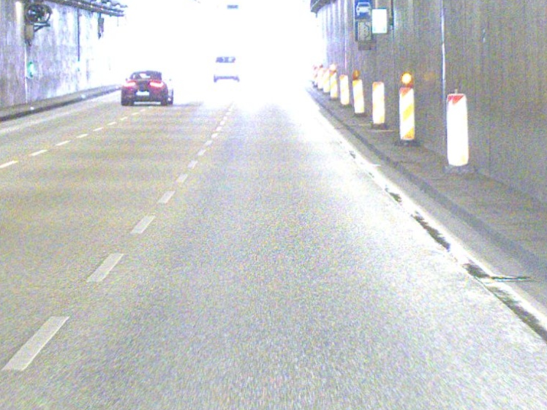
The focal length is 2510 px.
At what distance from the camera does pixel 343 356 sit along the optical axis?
14084mm

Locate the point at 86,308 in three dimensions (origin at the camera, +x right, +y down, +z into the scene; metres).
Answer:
(-1.25, 0.69, 16.80)

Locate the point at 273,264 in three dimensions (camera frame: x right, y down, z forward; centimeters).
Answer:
(0, 49, 2120)

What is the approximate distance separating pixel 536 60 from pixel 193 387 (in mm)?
19335

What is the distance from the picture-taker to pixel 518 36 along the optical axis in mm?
33497

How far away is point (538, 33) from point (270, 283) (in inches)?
491

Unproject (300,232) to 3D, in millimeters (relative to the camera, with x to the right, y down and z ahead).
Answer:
(266, 280, 25216)

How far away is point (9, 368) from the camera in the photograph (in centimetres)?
1328

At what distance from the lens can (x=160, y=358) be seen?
13.7 meters

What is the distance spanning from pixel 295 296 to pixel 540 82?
13409 mm

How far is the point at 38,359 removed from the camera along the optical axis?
45.0ft

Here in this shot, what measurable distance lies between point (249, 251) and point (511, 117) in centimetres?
1318

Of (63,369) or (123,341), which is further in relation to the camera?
(123,341)

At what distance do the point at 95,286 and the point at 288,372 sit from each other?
5.67m

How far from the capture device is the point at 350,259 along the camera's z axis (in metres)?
21.6

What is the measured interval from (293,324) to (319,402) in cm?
374

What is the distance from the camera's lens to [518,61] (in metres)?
33.8

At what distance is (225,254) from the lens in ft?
72.5

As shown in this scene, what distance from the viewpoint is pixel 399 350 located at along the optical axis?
1436 centimetres
